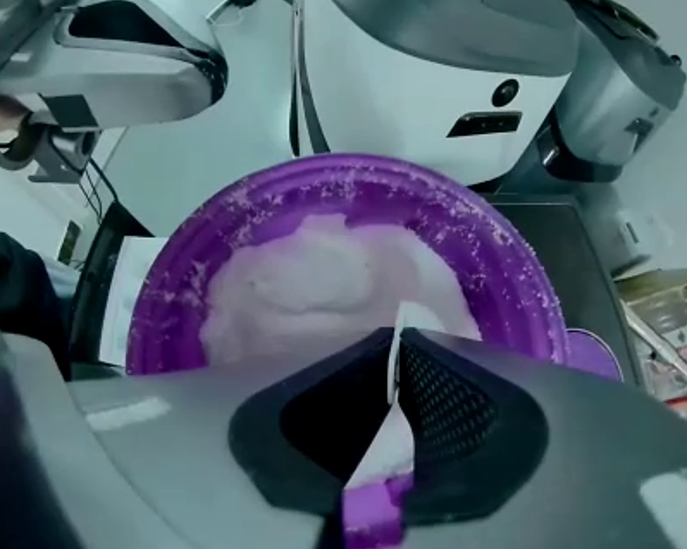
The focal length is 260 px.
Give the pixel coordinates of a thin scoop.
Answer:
(400, 326)

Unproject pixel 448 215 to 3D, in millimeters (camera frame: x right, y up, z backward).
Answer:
(54, 29, -124)

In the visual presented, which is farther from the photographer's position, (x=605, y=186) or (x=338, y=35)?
(x=605, y=186)

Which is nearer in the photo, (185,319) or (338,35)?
(185,319)

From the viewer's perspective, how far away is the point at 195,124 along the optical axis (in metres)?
1.49

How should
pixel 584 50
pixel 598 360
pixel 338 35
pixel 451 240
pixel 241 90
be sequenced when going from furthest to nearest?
pixel 241 90
pixel 584 50
pixel 338 35
pixel 598 360
pixel 451 240

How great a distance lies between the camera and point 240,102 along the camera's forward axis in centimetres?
154.7

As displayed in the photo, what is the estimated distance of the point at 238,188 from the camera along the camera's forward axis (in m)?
0.10

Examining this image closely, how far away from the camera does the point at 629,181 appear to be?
0.64 metres

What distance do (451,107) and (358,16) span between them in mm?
180

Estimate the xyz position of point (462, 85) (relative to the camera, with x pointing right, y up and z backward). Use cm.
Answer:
(15.2, 24.8, -25.8)

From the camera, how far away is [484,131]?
0.34 meters

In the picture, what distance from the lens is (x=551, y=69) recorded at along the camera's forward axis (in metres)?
0.24

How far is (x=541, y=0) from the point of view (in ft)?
0.46

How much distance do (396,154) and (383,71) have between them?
5.63 inches

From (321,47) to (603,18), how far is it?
29.28 inches

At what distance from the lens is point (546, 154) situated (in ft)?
1.95
